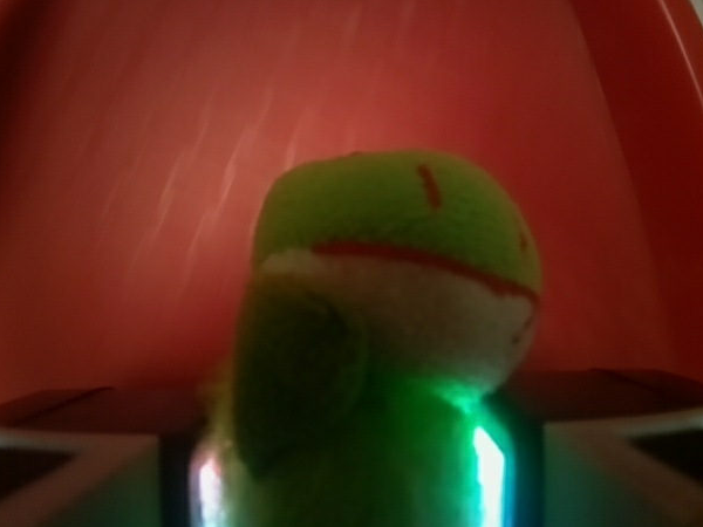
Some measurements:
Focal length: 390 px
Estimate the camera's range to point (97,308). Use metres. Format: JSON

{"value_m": 0.07}

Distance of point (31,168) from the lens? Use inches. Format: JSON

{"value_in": 3}

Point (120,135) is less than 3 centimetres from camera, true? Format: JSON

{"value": false}

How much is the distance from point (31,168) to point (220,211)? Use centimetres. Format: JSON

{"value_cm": 4}

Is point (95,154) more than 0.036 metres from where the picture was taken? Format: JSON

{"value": true}

